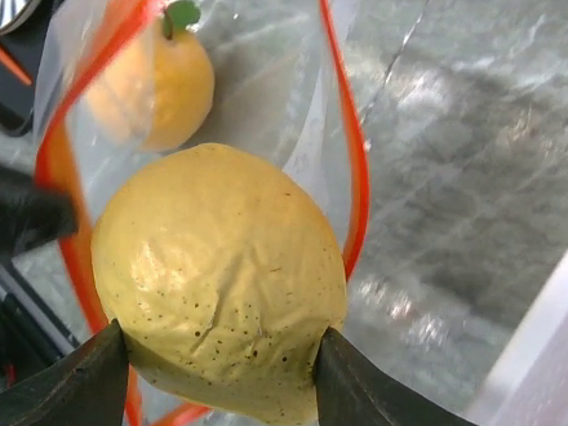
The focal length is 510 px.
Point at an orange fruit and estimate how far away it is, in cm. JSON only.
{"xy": [154, 83], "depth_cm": 28.6}
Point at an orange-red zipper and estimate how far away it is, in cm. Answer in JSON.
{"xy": [359, 187], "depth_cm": 27.5}
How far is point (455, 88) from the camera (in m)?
0.243
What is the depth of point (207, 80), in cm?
30.4
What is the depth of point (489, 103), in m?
0.234
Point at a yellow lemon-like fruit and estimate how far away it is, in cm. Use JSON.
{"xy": [216, 278], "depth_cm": 12.3}
